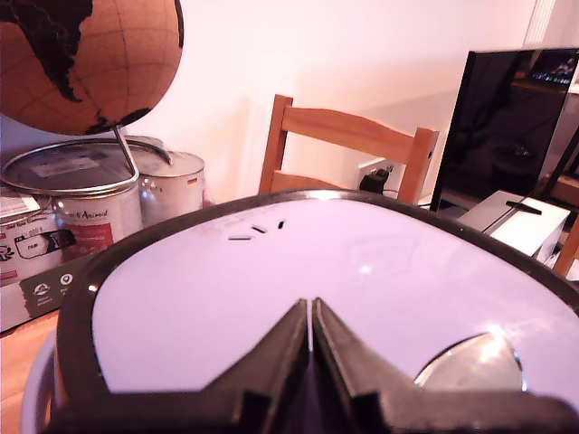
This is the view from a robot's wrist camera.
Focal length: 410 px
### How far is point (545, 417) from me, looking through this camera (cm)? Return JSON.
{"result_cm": 5.2}

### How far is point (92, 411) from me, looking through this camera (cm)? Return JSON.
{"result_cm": 5.6}

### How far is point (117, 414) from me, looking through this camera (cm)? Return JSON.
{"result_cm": 5.5}

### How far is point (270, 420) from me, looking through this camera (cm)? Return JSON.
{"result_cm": 7.3}

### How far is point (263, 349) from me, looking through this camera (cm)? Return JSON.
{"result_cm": 9.6}

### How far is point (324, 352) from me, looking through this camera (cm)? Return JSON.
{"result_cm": 9.9}

